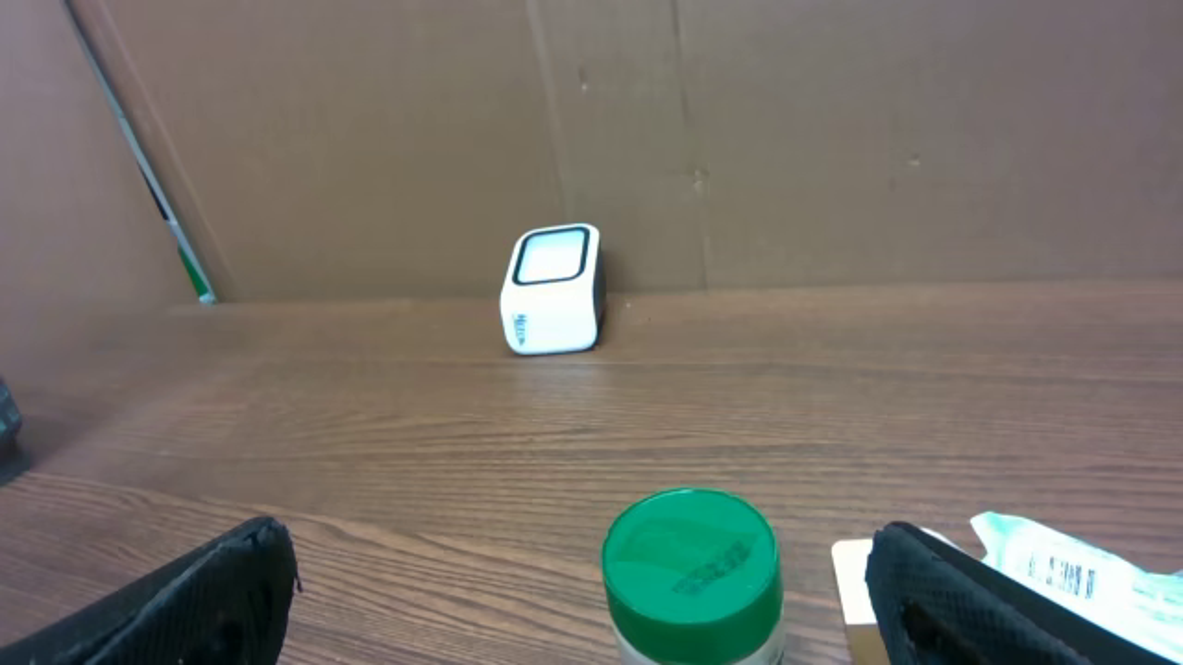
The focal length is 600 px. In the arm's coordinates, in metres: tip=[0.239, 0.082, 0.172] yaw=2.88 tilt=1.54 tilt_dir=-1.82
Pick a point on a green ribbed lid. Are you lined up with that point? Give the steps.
Green ribbed lid: at (692, 556)
Where the gripper would land, going straight down: below the image
Offset right in the image ~ 0.020 m
Offset up in the image ~ 0.089 m
Image right, in the arm's axes = (cos(yaw), sin(yaw)) = (cos(2.88), sin(2.88)) = (-0.966, 0.259)
Image up, in the arm's axes = (-sin(yaw), cos(yaw)) = (-0.259, -0.966)
Move = offset right * image right + offset up * image up = 0.020 * (-0.966, 0.259) + 0.089 * (-0.259, -0.966) = (-0.042, -0.081) m
Goal = tip + move = (0.239, 0.082) + (-0.042, -0.081) = (0.197, 0.001) m
Distance to move = sqrt((-0.042)**2 + (-0.081)**2) = 0.091 m
Lined up (within 0.02 m)? 0.091 >= 0.02, so no
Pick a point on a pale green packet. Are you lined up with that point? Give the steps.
Pale green packet: at (1128, 599)
Where the gripper would land, going straight down: below the image
Offset right in the image ~ 0.166 m
Offset up in the image ~ 0.076 m
Image right, in the arm's axes = (cos(yaw), sin(yaw)) = (cos(2.88), sin(2.88)) = (-0.966, 0.259)
Image up, in the arm's axes = (-sin(yaw), cos(yaw)) = (-0.259, -0.966)
Move = offset right * image right + offset up * image up = 0.166 * (-0.966, 0.259) + 0.076 * (-0.259, -0.966) = (-0.180, -0.030) m
Goal = tip + move = (0.239, 0.082) + (-0.180, -0.030) = (0.059, 0.052) m
Distance to move = sqrt((-0.180)**2 + (-0.030)**2) = 0.182 m
Lined up (within 0.02 m)? 0.182 >= 0.02, so no
